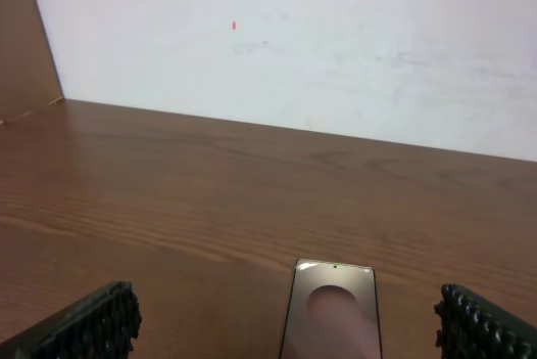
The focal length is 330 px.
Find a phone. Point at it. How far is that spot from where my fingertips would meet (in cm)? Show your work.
Where the fingertips would meet: at (292, 302), depth: about 9.5 cm
Phone: at (332, 339), depth: about 26.4 cm
Ahead = object depth - fingertip depth = 26.4 - 9.5 = 16.9 cm
Right of the fingertips: about 3.0 cm
Down from the fingertips: about 9.0 cm
Total distance = sqrt(ahead^2 + right^2 + down^2) = sqrt(16.9^2 + 3.0^2 + 9.0^2) = 19.4 cm
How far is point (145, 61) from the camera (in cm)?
59.0
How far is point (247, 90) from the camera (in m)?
0.59
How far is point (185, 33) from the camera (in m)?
0.56
